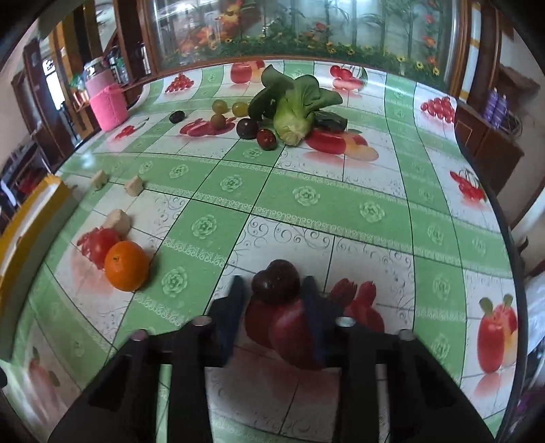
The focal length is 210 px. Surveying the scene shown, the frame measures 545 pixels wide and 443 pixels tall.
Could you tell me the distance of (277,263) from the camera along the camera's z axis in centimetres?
12.1

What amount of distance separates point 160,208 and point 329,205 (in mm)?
149

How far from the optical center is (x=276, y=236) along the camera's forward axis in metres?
0.15

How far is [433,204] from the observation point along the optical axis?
16.5 centimetres

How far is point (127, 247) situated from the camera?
0.379 feet

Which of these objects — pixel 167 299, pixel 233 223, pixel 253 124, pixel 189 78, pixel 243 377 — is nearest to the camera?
pixel 243 377

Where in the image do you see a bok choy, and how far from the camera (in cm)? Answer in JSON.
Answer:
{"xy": [293, 105], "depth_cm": 20.7}

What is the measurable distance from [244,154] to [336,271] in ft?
0.50

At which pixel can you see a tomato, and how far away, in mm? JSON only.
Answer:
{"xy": [102, 244], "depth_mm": 122}

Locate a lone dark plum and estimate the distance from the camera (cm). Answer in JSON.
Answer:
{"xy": [177, 116], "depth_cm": 28.3}

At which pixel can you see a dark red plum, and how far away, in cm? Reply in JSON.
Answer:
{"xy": [276, 280], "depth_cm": 11.2}

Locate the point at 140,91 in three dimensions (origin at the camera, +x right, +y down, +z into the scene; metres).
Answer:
(-0.873, -0.910, 0.977)

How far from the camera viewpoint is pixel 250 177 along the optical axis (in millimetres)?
189

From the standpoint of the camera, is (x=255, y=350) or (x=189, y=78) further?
(x=189, y=78)

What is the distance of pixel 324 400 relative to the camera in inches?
3.31

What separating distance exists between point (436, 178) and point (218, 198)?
0.813 ft

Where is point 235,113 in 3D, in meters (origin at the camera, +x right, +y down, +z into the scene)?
(-0.052, -0.166, 0.270)

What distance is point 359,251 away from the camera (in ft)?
0.46

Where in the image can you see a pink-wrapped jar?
(107, 102)

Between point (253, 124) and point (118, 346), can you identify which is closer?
point (118, 346)

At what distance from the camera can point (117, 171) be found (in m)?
0.22

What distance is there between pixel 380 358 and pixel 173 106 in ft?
1.59

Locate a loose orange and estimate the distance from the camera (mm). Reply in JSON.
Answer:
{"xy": [126, 266], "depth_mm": 110}
